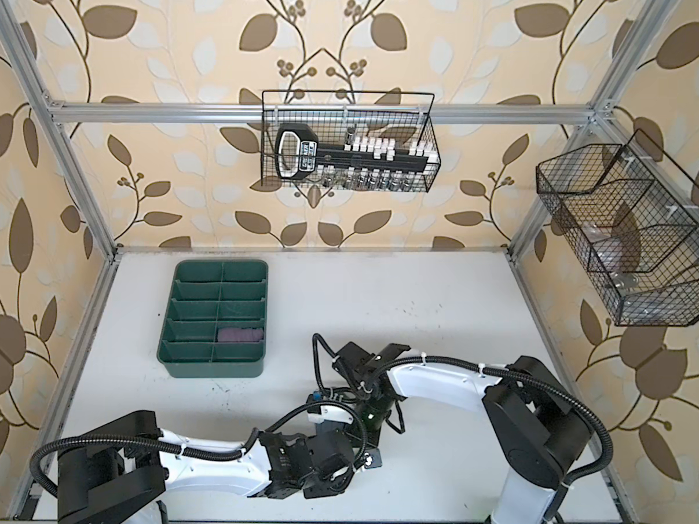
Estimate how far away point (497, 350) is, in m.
1.02
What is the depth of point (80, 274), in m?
1.08
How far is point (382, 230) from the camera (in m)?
1.21
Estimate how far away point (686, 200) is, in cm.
72.8
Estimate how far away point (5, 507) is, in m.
0.84
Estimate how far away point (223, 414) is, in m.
0.92
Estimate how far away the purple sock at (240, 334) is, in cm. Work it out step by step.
Opposite edges: (217, 334), (264, 334)
Actual span: about 11.0 cm
Apparent span = 264 - 217 = 47 px
Focal length: about 430 px
Depth = focal length * actual span / apparent span = 430 * 11.0 / 47 = 100.6 cm
